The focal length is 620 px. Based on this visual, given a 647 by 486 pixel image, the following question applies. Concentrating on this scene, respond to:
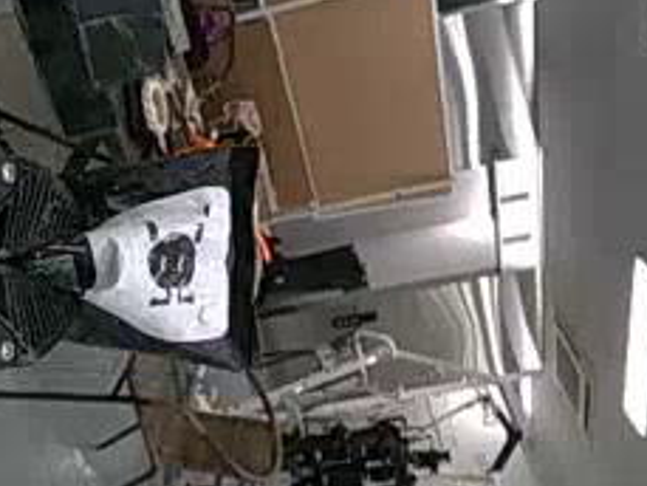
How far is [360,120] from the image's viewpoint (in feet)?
11.833

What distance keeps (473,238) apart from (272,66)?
259.7 cm

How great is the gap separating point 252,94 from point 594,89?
2109mm

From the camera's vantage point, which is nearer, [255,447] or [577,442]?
[255,447]

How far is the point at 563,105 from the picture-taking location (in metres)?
4.419

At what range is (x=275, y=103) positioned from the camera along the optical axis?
3564 mm

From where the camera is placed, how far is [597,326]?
451.4 centimetres

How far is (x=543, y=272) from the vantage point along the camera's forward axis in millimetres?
5268

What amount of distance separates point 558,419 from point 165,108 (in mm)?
5131

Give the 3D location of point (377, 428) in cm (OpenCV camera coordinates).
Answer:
(25.9, 92.0, 305.5)

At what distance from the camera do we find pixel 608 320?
4.331 meters

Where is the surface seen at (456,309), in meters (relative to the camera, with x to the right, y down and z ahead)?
(1.099, 0.560, 5.249)

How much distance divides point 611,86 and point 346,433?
251.7 centimetres

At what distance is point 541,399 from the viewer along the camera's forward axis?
5.870 m

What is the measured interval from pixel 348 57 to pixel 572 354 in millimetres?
3076

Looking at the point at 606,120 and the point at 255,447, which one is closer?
the point at 255,447

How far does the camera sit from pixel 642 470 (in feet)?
13.827

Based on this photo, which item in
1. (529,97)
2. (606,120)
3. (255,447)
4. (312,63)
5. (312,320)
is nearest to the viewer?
(255,447)

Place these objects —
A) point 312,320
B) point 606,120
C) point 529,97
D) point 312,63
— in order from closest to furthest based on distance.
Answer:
point 312,63 < point 606,120 < point 529,97 < point 312,320

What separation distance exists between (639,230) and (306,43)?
2.200 m

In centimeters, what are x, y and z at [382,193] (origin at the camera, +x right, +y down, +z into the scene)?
(35.0, -30.1, 380.0)

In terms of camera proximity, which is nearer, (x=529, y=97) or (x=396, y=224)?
(x=529, y=97)

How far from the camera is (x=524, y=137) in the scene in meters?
4.544
